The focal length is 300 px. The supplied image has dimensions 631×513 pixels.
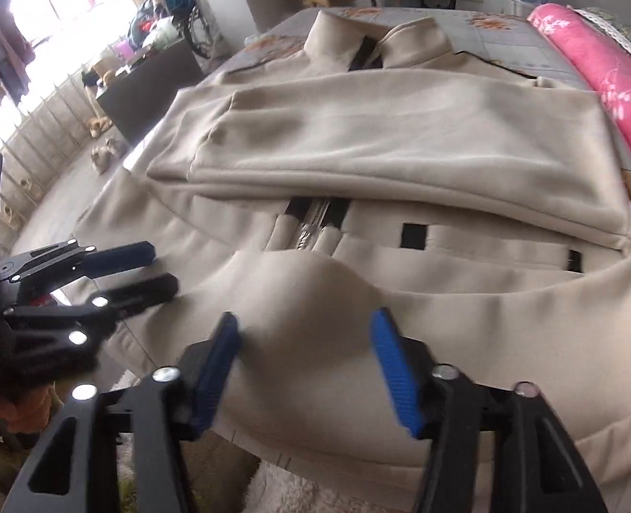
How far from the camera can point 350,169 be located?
7.05 inches

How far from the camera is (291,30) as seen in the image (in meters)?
0.463

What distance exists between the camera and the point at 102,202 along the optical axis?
0.789 feet

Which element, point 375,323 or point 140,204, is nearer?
point 375,323

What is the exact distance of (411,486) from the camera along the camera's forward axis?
3.92 inches

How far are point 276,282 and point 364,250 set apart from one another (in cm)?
5.9

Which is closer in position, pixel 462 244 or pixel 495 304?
pixel 495 304

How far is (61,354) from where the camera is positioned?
85 millimetres

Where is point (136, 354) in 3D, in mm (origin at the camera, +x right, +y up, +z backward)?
(-116, -65, -160)

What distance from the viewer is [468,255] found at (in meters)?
0.151

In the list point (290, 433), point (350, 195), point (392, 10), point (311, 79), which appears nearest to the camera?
point (290, 433)

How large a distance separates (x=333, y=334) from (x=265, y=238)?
0.083 meters

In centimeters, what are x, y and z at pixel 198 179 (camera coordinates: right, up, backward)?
(-9.7, 6.3, -22.5)

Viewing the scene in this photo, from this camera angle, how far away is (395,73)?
9.17 inches

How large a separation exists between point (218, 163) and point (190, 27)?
2.140 m

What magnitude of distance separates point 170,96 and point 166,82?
0.086 metres

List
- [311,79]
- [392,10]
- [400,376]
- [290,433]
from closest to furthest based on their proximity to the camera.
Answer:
[400,376] → [290,433] → [311,79] → [392,10]

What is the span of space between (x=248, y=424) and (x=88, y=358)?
8.1 centimetres

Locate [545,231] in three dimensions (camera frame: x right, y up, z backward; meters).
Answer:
(0.146, 0.014, -0.144)

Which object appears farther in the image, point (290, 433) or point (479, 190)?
point (479, 190)

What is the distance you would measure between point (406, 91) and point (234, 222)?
19.4cm

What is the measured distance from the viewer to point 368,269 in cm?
16.1

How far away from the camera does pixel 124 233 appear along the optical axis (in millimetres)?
225
